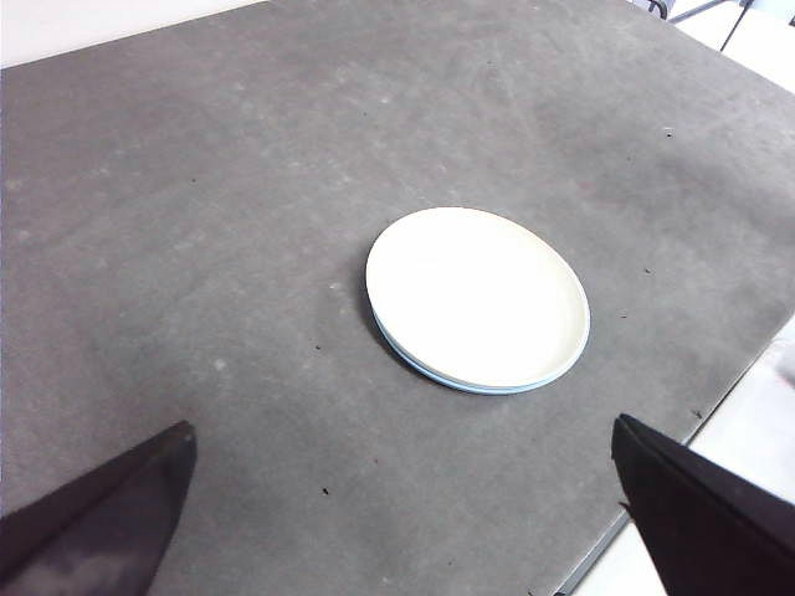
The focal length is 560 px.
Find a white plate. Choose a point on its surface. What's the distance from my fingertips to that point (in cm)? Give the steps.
Where the fingertips would meet: at (411, 433), depth ≈ 12.3 cm
White plate: at (476, 301), depth ≈ 52.4 cm
Ahead = object depth - fingertip depth = 52.4 - 12.3 = 40.1 cm
Right of the fingertips ≈ 6.4 cm
Down from the fingertips ≈ -2.7 cm
Straight-line distance = sqrt(ahead^2 + right^2 + down^2) = sqrt(40.1^2 + 6.4^2 + (-2.7)^2) = 40.7 cm
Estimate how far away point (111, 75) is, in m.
0.671
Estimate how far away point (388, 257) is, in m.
0.521
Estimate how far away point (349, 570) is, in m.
0.379
